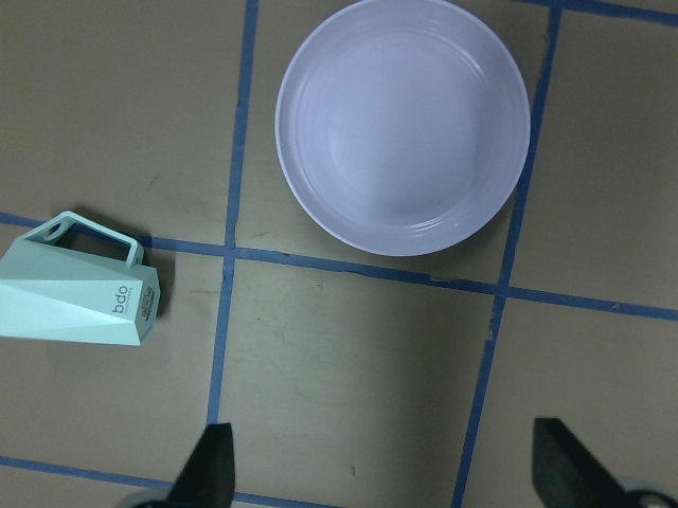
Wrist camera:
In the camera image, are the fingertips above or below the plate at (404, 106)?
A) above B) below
B
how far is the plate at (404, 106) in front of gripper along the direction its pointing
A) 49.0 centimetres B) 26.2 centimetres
B
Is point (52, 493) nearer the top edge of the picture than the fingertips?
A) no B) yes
A
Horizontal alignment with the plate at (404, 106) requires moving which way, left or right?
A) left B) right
B
